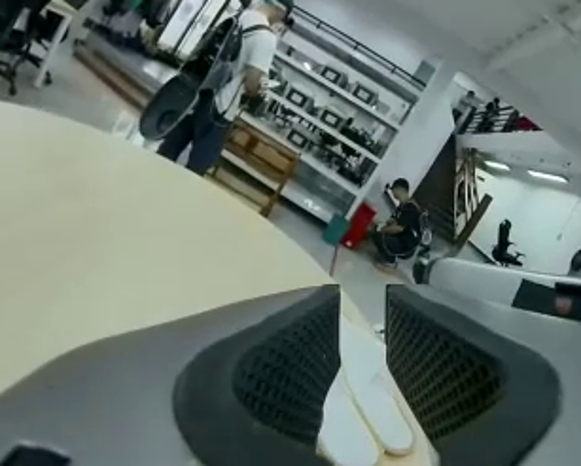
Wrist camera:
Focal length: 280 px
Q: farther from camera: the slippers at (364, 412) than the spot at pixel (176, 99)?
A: No.
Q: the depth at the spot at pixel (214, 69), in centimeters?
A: Somewhere near 156.0 cm.
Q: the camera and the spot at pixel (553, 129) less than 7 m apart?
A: Yes.
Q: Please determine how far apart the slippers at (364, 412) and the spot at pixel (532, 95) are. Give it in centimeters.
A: About 422.9 cm apart.
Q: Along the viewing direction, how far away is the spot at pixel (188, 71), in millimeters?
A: I'd estimate 1644 mm.
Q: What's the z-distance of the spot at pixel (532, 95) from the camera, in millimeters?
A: Approximately 2589 mm.
